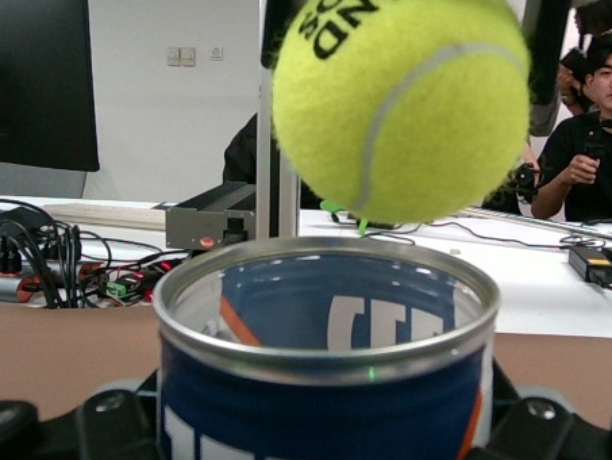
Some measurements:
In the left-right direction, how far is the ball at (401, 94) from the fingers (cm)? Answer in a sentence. With respect to the gripper tips, the lateral displacement of the ball at (401, 94) is 1.7 cm to the right.
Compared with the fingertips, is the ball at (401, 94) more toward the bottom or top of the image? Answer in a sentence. The ball at (401, 94) is nearer the top of the image than the fingertips.
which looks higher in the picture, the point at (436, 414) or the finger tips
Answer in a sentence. In the picture, the finger tips appear higher than the point at (436, 414).
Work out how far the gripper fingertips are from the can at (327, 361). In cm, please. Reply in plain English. Straight-line range from the fingertips to the can at (327, 361): 8.9 cm.
